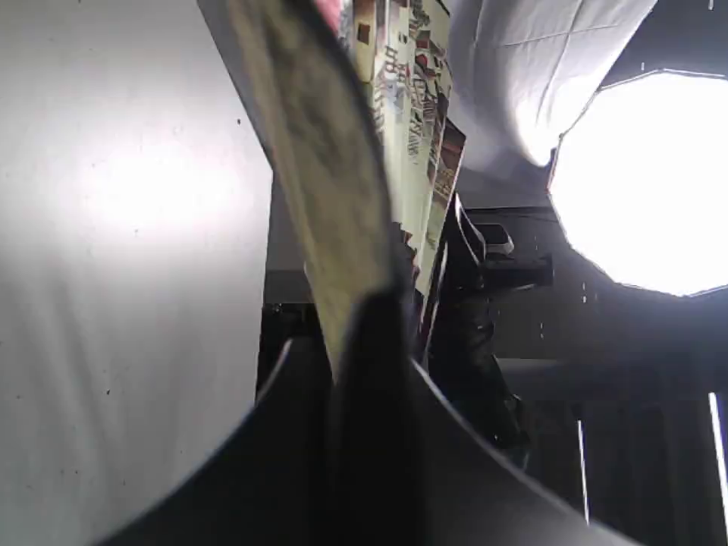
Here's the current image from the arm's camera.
Input: What distance separates the point at x=628, y=277 from the bright round studio light near x=679, y=183?
Output: 425 mm
Input: Camera-to-point at x=51, y=406 range?
Output: 331 mm
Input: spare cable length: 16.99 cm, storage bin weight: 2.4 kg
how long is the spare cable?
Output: 16.99 cm
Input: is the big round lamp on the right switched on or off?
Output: switched on
Input: How far does the camera sit from the point at x=583, y=306?
Output: 5077 mm
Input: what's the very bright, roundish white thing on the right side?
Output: a studio light
Input: What distance is the bright round studio light near x=679, y=183 from the camera at?
Output: 2783 mm
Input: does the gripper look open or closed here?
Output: it looks closed, with its dark fingers together around something.
